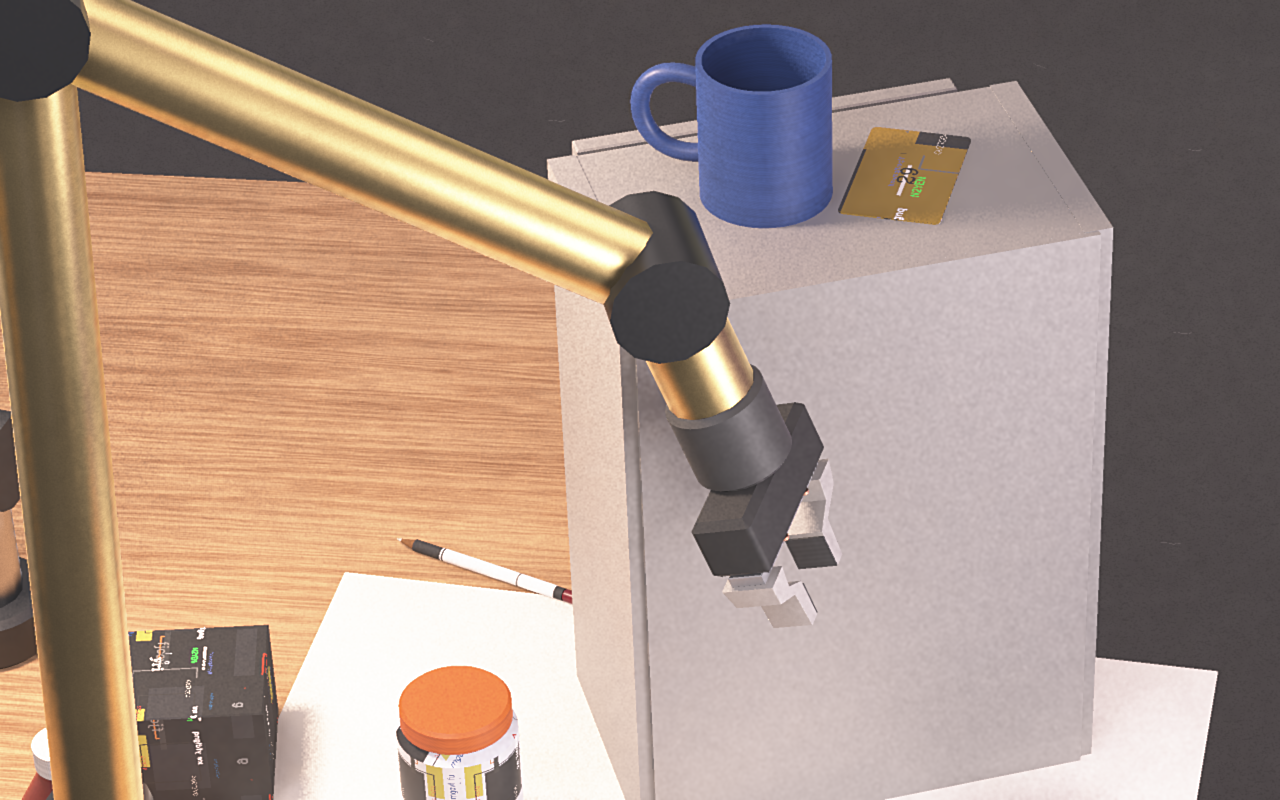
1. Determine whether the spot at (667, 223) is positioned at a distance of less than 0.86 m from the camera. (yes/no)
No.
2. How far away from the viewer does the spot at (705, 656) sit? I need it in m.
I'd say 2.12 m.
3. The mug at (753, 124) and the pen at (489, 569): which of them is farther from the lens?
I'd go with the pen.
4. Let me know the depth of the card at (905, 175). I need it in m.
I'd say 2.08 m.
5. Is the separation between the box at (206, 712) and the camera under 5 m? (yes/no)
Yes.
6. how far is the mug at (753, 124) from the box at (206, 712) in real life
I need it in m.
About 0.47 m apart.
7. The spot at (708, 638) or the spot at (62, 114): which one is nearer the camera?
The spot at (62, 114), I think.
